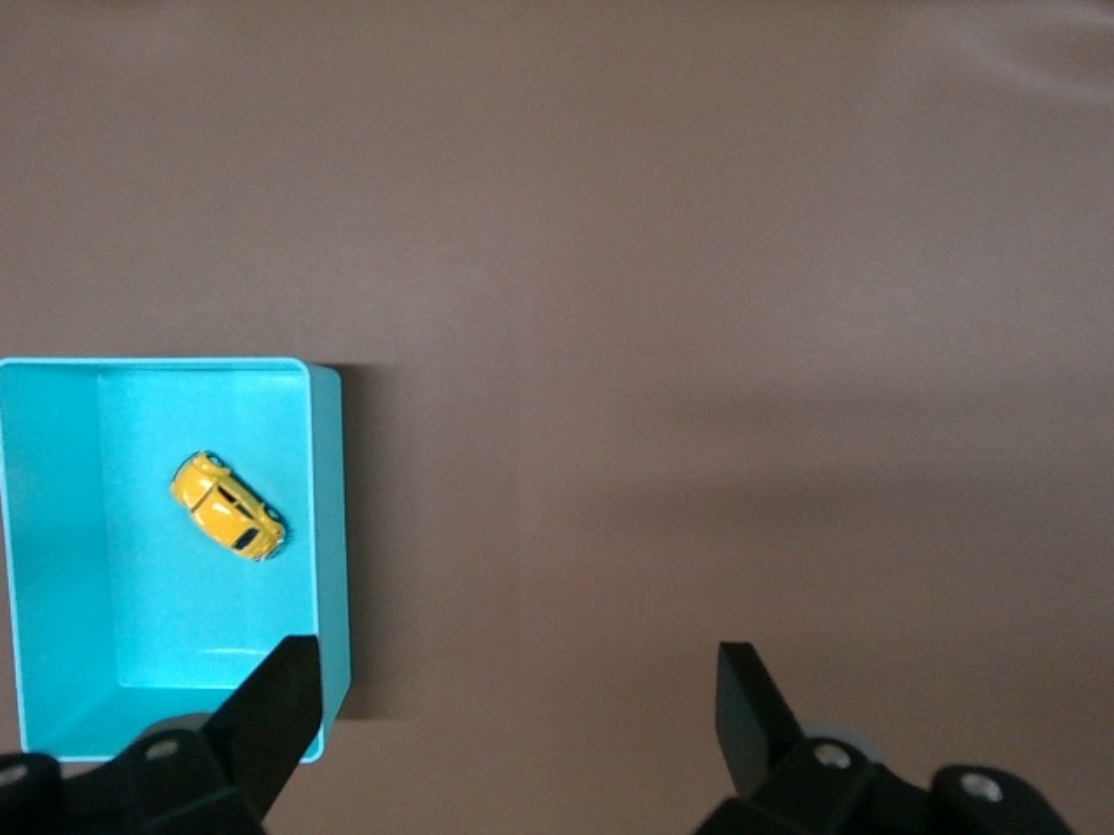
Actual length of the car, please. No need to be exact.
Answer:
4 inches
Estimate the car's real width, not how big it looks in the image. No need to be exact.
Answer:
2 inches
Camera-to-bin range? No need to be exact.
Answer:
22 inches
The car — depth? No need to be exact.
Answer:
23 inches
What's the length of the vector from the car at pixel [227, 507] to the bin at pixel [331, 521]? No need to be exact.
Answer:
4 inches
